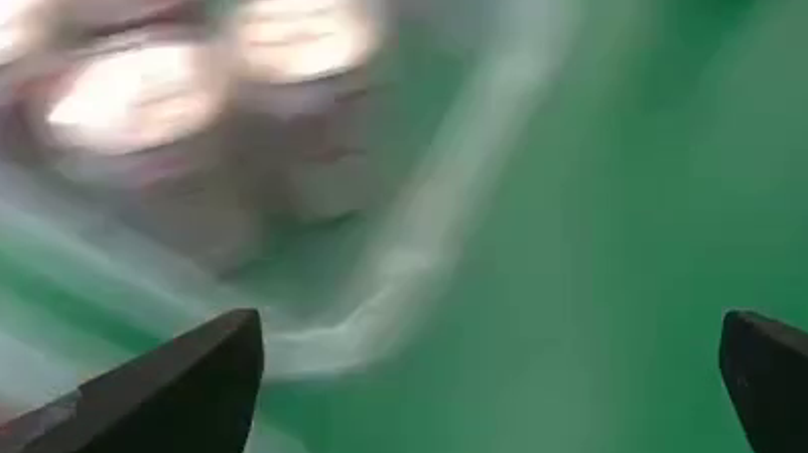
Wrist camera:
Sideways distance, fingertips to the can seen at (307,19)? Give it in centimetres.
left by 5.8 centimetres
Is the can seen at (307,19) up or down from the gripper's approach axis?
up
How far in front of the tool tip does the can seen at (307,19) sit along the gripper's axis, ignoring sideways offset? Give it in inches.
6.0 inches
